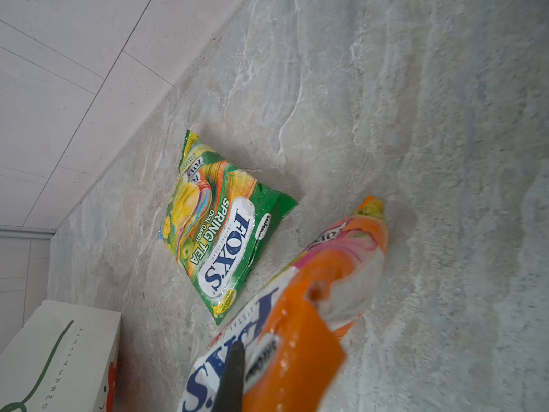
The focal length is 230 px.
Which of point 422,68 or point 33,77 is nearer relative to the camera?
point 422,68

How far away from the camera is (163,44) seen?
32.2 centimetres

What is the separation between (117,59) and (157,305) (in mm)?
332

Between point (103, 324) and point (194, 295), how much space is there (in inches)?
7.65

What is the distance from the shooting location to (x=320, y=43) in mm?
223

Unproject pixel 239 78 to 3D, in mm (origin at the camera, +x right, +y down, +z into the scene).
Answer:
(-44, -139, 277)

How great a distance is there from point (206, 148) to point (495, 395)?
27.1cm

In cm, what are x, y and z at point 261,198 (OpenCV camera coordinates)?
(-1.2, -0.5, 19.8)

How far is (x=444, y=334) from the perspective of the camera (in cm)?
14.2

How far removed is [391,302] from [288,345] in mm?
116

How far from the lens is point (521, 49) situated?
151 mm

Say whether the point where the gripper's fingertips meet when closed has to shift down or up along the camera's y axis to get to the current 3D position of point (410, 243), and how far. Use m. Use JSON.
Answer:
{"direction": "up", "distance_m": 0.033}

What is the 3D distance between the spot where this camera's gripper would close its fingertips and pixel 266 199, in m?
0.122

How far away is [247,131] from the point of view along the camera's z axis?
0.258m

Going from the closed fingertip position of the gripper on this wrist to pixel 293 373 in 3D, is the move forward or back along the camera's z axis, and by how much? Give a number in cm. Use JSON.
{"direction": "back", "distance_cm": 2.5}

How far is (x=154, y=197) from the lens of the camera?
346mm

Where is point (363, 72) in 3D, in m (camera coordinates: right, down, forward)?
(0.067, -0.097, 0.197)

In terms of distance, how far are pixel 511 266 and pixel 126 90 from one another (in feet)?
1.537

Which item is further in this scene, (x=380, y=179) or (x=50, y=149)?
(x=50, y=149)

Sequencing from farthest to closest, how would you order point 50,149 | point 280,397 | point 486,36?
point 50,149 > point 486,36 > point 280,397

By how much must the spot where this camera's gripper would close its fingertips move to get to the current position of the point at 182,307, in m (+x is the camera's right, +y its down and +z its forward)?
(-0.103, 0.063, 0.181)

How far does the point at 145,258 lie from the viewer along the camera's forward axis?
33.3cm

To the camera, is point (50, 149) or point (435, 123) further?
point (50, 149)

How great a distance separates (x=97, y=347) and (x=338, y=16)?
46.2cm

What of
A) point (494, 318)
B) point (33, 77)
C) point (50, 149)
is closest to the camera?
point (494, 318)

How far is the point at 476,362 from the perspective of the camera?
0.134m

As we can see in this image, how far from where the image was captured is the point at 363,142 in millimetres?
187
